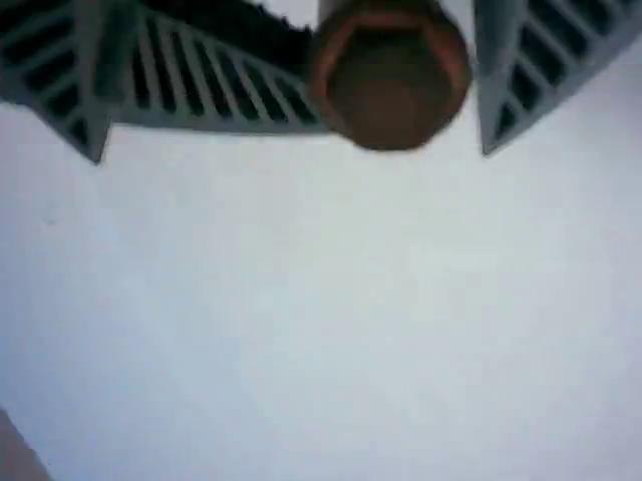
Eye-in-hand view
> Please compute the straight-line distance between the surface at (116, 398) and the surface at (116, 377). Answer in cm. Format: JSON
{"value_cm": 1.0}
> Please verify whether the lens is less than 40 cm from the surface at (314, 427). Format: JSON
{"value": true}
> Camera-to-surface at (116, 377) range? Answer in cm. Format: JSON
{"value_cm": 21.1}
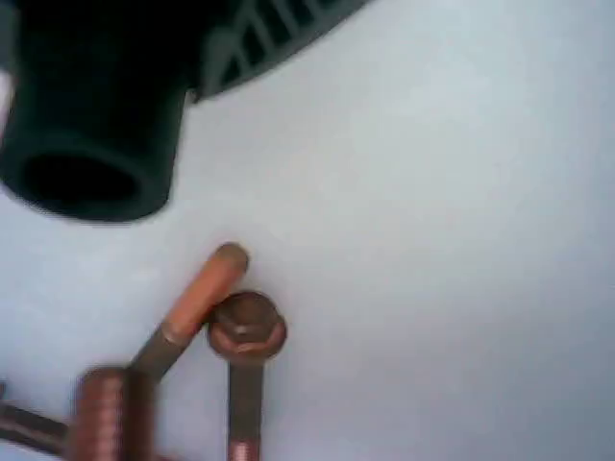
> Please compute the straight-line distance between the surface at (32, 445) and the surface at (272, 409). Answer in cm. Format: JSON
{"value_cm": 9.0}
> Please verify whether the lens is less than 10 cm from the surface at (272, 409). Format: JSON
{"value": false}
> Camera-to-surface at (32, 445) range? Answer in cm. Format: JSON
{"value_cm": 16.0}
